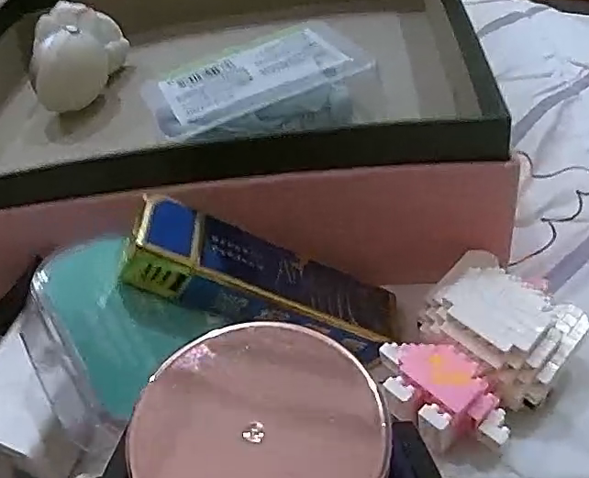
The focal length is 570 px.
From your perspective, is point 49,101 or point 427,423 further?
point 49,101

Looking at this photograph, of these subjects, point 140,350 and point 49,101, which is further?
point 49,101

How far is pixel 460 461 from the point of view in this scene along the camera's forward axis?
133 mm

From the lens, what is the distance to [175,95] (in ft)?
0.71

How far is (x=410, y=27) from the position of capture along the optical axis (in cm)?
29.8

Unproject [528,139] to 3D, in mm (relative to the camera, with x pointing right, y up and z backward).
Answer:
(96, 42, -216)

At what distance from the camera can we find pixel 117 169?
0.16 meters

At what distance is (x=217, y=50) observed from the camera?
31.6 cm

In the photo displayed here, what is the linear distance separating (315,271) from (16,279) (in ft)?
0.38

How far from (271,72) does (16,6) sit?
0.810ft

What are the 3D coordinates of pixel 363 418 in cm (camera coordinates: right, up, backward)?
(1.2, -2.9, -9.0)

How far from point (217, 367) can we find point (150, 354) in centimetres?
3.6

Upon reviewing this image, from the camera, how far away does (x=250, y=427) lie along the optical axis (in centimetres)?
9.1

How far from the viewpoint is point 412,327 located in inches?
6.42

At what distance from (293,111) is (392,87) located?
0.07 m

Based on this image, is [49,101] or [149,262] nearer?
[149,262]

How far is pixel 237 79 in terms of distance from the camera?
0.711 ft
